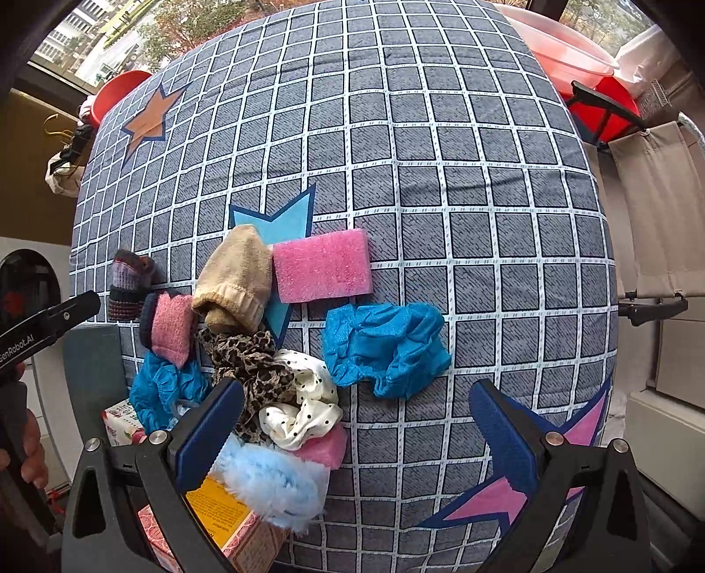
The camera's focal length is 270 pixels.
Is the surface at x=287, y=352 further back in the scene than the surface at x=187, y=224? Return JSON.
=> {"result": false}
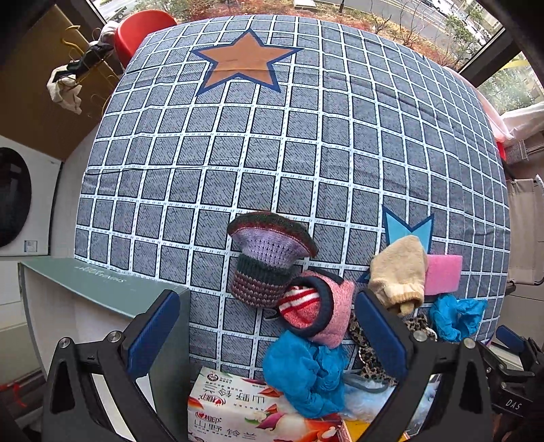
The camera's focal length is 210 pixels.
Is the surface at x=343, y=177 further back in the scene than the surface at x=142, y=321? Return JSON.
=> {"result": true}
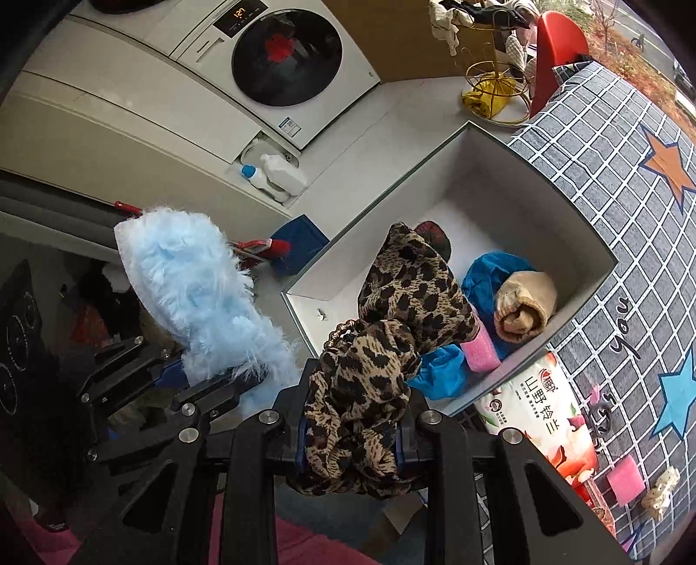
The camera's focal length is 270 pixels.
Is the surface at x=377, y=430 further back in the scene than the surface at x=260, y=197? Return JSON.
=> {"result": false}
